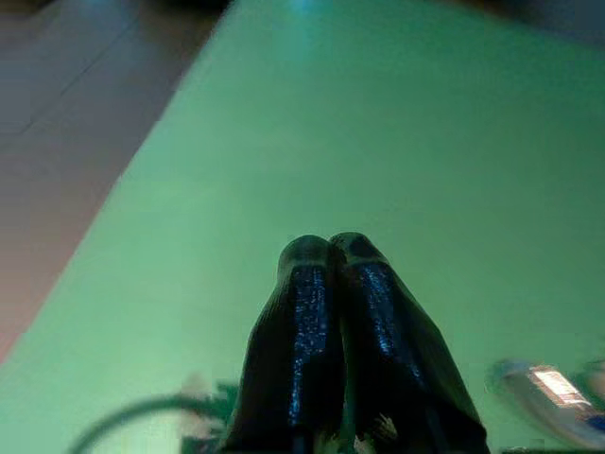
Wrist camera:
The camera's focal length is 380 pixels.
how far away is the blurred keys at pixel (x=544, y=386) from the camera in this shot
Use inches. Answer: 7.0
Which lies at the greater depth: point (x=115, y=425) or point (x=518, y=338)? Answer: point (x=518, y=338)
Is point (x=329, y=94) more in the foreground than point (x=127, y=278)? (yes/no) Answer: No.
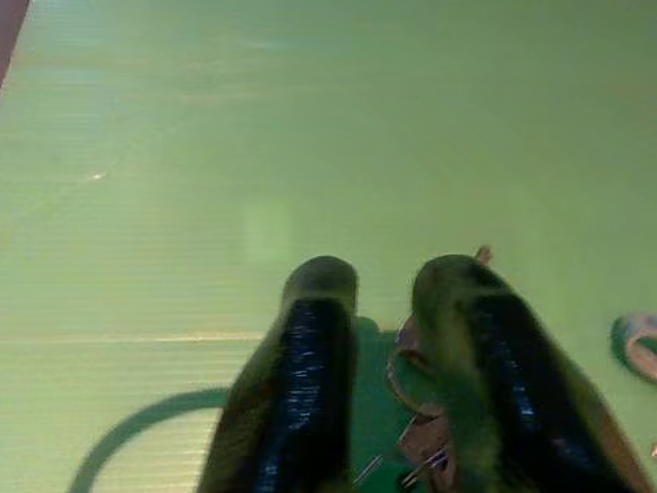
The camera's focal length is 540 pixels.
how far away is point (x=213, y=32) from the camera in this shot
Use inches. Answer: 8.9
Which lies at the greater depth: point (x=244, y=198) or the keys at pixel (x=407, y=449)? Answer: point (x=244, y=198)
